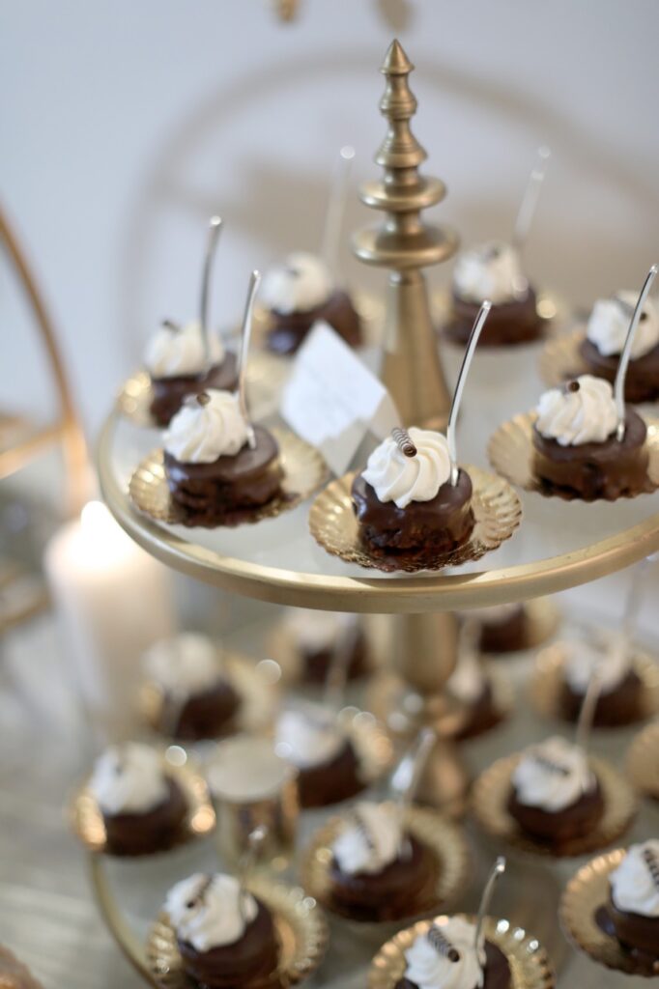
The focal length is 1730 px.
In this image, the depth of the mini chocolate cupcake located at x=218, y=461 is roughly 71 centimeters.
Of the white frosting swirl located at x=210, y=910 and the white pillar candle, the one farther from the camera is the white pillar candle.
A straight line from the mini chocolate cupcake located at x=218, y=461 to the white pillar candle located at x=106, y=614 would be 26 centimeters long.
The distance from the camera to the gold foil doily located at x=481, y=540 comes out to 67 centimeters.
The difference in camera distance, the surface at x=318, y=115 minus the surface at x=396, y=367, is 18 centimeters.
Along the camera's viewing axis, the surface at x=173, y=25 is 94 centimeters out.
The distance from the camera to the surface at x=174, y=850 comes out to 85 centimeters.
